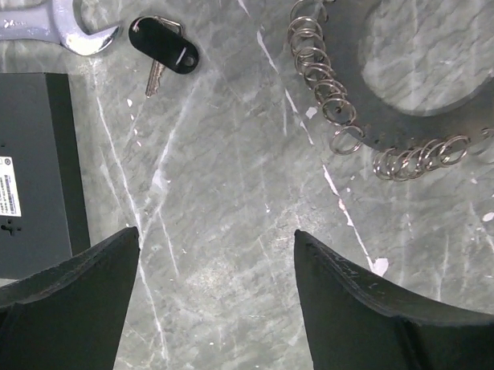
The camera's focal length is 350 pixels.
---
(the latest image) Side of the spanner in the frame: left.
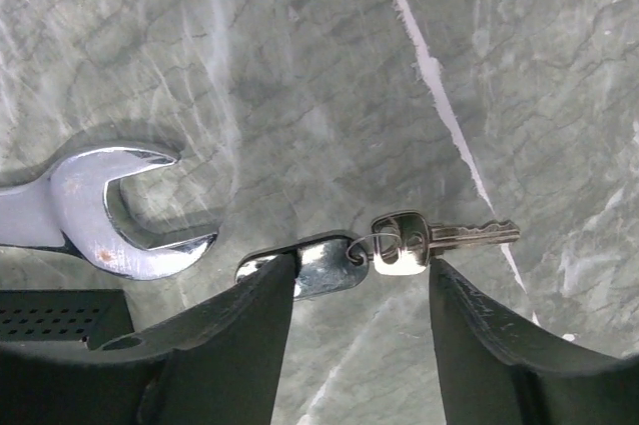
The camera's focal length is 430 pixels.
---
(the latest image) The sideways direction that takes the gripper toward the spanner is left.
